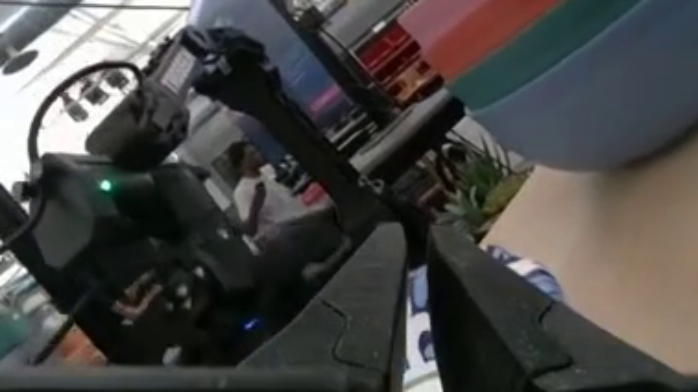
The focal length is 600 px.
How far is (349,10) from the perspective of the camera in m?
4.170

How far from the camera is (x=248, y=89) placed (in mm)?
650

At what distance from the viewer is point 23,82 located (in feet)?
12.209

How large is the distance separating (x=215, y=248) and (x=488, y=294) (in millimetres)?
388

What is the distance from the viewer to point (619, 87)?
0.252 meters

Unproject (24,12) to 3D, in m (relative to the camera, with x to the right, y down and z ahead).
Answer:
(-1.854, -1.052, 3.347)

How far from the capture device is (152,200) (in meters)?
0.444

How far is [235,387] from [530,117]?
26.7cm

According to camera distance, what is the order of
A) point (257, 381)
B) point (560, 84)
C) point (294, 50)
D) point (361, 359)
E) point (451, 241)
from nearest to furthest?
1. point (257, 381)
2. point (361, 359)
3. point (451, 241)
4. point (560, 84)
5. point (294, 50)

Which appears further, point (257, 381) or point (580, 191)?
point (580, 191)

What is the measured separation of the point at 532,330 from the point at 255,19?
1276mm

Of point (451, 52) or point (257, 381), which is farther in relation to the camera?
point (451, 52)

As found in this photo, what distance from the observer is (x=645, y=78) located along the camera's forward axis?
248 mm

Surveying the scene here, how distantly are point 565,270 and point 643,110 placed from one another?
3.14 inches

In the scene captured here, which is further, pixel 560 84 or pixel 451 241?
pixel 560 84

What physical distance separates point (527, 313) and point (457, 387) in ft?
0.045

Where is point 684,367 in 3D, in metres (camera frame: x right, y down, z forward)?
(0.097, 0.049, 0.172)

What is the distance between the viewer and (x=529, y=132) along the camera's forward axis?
0.948 feet

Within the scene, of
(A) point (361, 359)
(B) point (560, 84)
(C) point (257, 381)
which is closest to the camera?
(C) point (257, 381)

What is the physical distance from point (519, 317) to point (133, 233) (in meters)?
0.410

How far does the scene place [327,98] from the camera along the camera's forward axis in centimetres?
135.3

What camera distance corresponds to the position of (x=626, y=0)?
0.237 m

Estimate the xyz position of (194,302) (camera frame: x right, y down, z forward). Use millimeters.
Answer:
(-108, 74, 427)
